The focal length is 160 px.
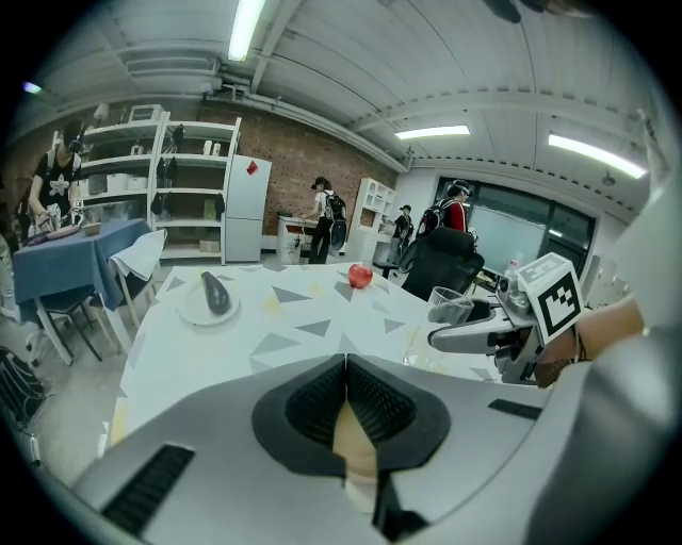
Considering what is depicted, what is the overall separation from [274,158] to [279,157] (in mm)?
95

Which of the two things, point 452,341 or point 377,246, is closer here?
point 452,341

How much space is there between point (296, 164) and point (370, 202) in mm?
1755

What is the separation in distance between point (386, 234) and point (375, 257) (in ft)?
2.119

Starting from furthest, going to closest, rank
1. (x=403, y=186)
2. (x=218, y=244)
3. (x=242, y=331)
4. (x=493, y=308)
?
1. (x=403, y=186)
2. (x=218, y=244)
3. (x=242, y=331)
4. (x=493, y=308)

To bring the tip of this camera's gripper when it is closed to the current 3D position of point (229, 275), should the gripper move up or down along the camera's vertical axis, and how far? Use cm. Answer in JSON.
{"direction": "up", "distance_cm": 5.5}

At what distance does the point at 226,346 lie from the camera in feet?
0.659

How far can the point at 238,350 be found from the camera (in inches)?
7.97

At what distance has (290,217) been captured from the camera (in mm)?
2616

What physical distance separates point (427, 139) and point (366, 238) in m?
2.376

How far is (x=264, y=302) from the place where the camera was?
1.076 feet

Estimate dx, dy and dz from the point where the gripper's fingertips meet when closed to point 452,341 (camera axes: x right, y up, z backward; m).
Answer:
(0.112, -0.019, -0.042)

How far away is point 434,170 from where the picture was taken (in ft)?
10.219

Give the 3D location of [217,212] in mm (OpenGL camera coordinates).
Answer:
(-1604, 810, -1668)

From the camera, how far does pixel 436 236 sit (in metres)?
1.108

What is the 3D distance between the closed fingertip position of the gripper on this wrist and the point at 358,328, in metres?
0.224

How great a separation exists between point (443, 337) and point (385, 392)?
12.9 cm

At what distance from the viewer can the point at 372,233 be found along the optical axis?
329.5 centimetres

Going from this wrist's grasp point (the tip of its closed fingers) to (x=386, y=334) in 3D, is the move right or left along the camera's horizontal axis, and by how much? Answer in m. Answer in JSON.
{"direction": "right", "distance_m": 0.081}

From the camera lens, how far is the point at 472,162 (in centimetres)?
238.0

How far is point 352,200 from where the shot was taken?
135.40 inches

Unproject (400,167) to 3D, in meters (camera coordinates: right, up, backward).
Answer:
(1.324, 2.576, -3.299)

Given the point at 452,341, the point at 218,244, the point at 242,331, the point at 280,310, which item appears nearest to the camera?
the point at 452,341

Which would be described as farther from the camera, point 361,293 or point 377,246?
point 377,246

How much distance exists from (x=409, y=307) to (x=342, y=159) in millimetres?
3499

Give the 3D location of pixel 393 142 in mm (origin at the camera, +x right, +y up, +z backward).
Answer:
(1068, 2900, -2818)
